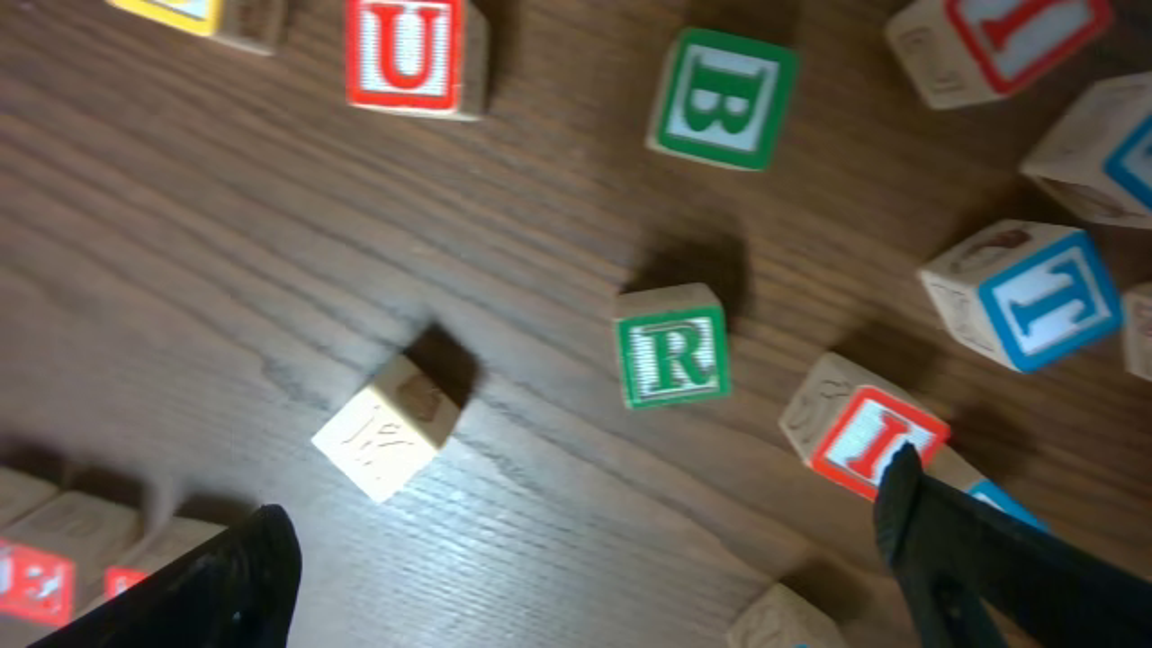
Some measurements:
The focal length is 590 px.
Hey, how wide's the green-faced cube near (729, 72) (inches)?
1.2 inches, roughly.
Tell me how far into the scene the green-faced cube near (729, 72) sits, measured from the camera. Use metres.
The depth is 0.144 metres.
